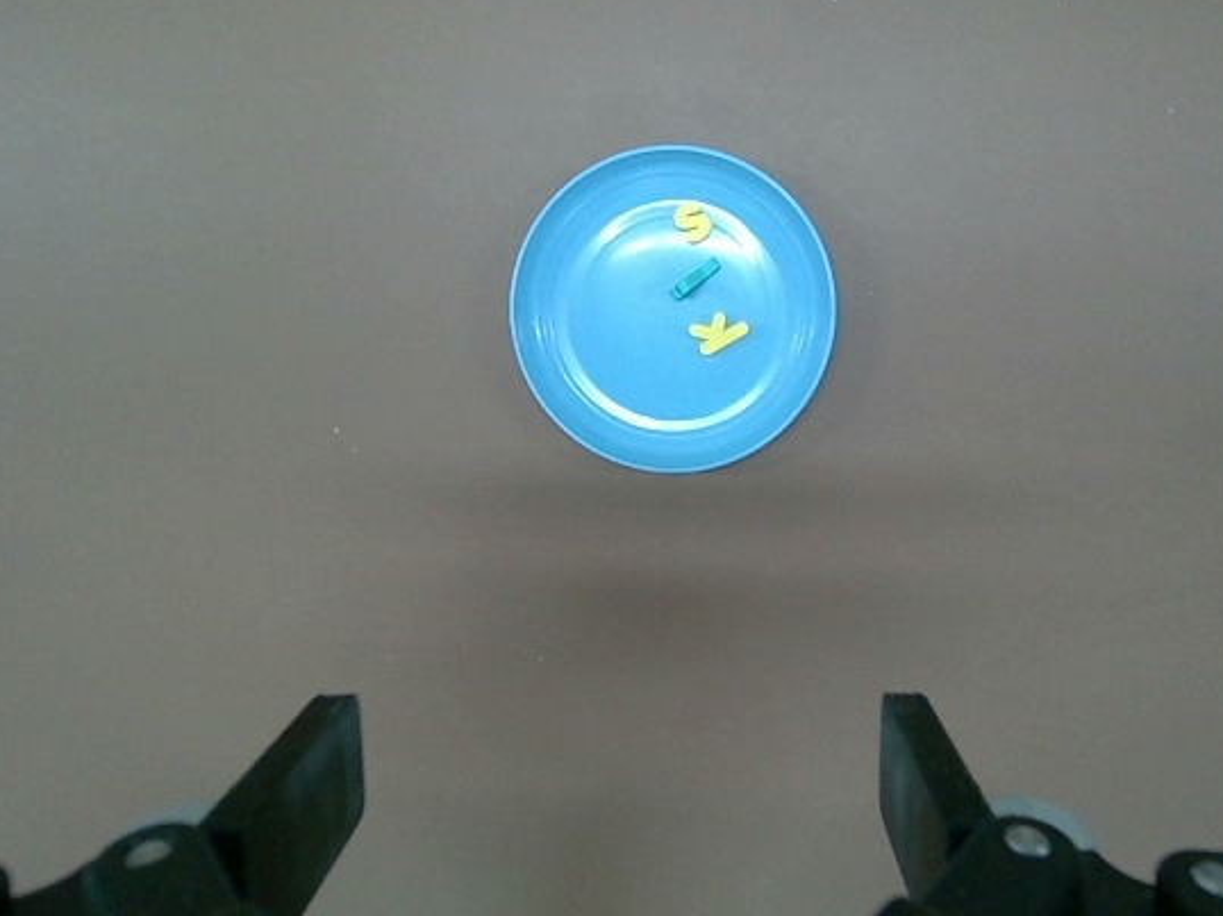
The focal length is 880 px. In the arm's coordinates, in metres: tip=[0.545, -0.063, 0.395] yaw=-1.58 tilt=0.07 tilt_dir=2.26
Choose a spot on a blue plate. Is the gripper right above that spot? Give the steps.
Blue plate: pixel (605, 307)
Where the gripper would land: (699, 394)
Offset right in the image ~ -0.058 m
Offset up in the image ~ 0.055 m
Image right, in the arm's axes = (cos(yaw), sin(yaw)) = (cos(-1.58), sin(-1.58)) = (-0.009, -1.000)
Image up, in the arm's axes = (-sin(yaw), cos(yaw)) = (1.000, -0.009)
Move = offset right * image right + offset up * image up = -0.058 * (-0.009, -1.000) + 0.055 * (1.000, -0.009) = (0.056, 0.058) m
New position = tip + move = (0.545, -0.063) + (0.056, 0.058) = (0.601, -0.005) m
Distance to move = sqrt(0.056**2 + 0.058**2) = 0.081 m
Lined up (within 0.02 m)? 0.081 >= 0.02, so no
